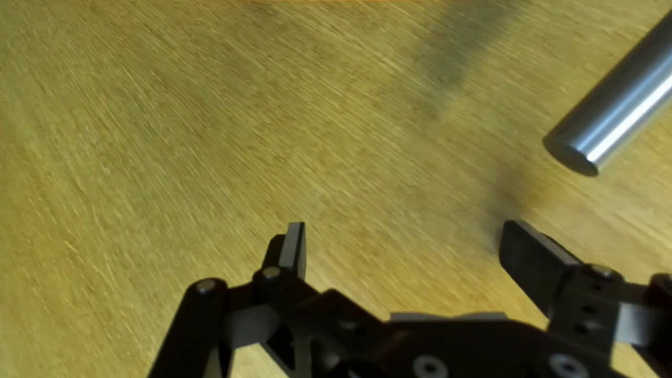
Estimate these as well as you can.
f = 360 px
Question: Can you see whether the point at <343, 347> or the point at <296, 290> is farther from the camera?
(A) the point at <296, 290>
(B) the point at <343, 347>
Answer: A

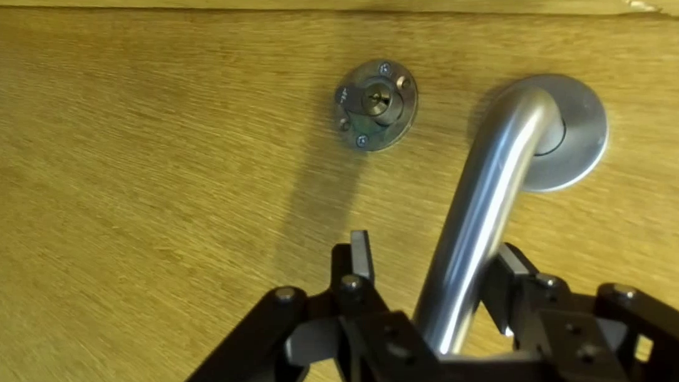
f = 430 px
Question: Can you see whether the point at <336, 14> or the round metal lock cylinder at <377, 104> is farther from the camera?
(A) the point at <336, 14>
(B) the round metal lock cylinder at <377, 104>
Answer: A

